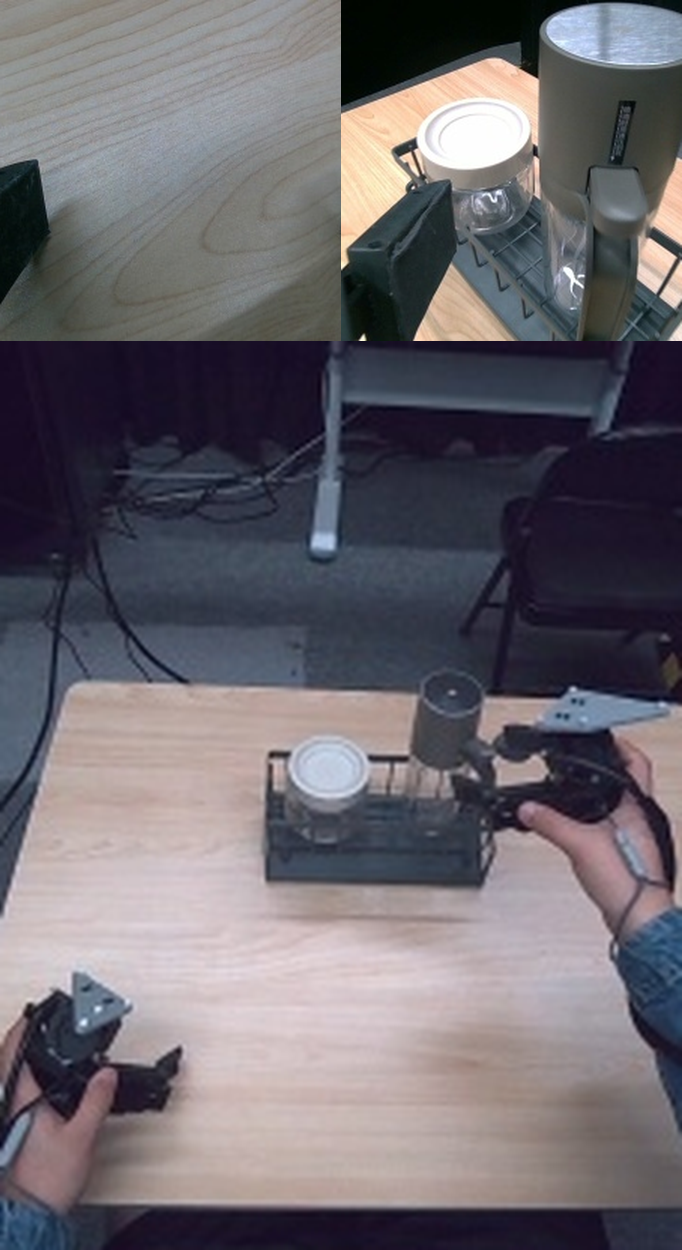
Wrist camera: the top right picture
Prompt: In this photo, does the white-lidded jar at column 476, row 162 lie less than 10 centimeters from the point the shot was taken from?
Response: no

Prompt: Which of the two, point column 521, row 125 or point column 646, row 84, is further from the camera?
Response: point column 521, row 125

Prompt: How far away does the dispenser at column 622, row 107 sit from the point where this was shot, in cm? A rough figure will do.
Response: 10 centimeters

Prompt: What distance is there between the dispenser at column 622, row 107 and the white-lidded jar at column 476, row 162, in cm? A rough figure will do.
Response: 13 centimeters

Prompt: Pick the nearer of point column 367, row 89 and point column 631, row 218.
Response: point column 631, row 218

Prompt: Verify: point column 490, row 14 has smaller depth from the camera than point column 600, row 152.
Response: no

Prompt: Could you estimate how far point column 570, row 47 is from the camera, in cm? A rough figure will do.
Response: 10 centimeters

